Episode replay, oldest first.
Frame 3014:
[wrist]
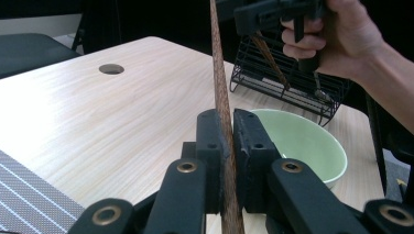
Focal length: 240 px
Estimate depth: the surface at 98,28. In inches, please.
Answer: Maybe 57.9 inches.
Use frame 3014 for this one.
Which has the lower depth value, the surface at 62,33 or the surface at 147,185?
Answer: Pretty sure it's the surface at 147,185.
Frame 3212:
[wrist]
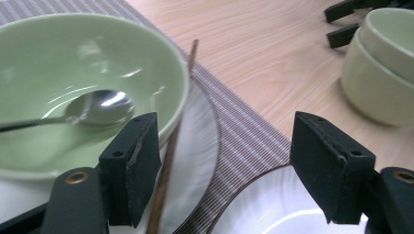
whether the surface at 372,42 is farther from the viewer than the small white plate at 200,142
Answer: yes
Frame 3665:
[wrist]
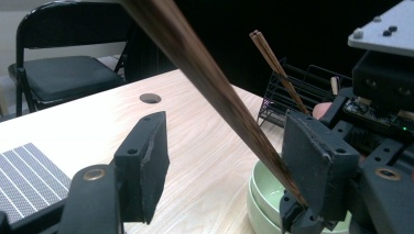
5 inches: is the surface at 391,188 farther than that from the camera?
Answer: no
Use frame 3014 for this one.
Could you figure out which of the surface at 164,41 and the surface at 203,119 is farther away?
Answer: The surface at 164,41 is further away.
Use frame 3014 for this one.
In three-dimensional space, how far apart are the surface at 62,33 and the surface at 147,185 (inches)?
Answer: The distance is about 67.6 inches.
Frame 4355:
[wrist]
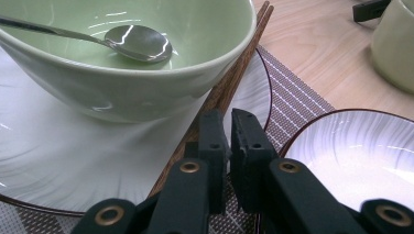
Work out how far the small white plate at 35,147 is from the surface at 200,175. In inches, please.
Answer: It comes to 4.2 inches.
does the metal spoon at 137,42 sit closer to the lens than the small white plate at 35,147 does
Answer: no
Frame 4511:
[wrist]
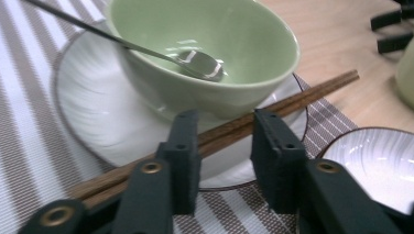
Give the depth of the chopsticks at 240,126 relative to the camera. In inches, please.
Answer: Maybe 5.5 inches.
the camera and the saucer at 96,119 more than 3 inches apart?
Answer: yes
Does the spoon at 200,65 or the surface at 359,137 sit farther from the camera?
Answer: I'd go with the spoon at 200,65.
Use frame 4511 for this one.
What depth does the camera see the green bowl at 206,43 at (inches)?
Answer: 8.4 inches or so.
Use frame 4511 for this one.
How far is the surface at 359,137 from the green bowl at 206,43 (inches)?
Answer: It comes to 5.6 inches.
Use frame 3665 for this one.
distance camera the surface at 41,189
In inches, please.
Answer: It's roughly 11.8 inches from the lens.
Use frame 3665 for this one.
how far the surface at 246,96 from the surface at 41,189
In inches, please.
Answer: approx 19.9 inches
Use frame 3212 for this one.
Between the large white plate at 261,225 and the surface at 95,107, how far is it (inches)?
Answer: They're about 5.4 inches apart.
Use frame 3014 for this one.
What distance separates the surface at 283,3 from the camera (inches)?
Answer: It's roughly 8.6 inches from the lens.
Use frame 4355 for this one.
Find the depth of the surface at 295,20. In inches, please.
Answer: The camera is 11.3 inches from the surface at 295,20.
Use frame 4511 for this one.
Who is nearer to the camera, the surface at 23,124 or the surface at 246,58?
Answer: The surface at 23,124, by the look of it.
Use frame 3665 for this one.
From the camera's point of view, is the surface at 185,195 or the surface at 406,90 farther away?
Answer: The surface at 185,195 sits farther back.
